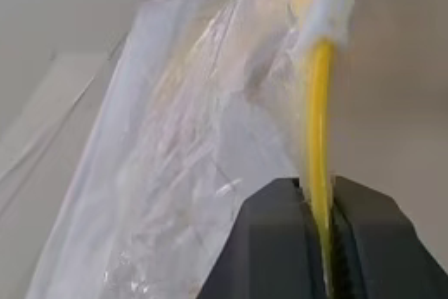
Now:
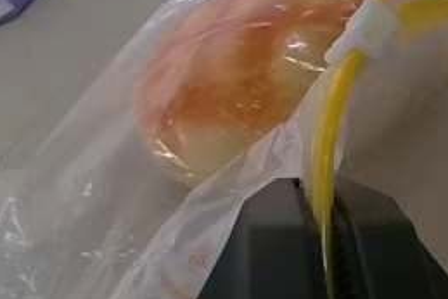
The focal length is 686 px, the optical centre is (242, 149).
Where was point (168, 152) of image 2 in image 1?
hidden
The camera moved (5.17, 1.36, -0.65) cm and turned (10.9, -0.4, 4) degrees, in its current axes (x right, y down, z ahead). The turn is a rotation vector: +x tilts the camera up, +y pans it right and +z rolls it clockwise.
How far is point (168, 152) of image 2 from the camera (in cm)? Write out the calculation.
In image 1: hidden, so can't triangulate
Depth ~ 20.0 cm
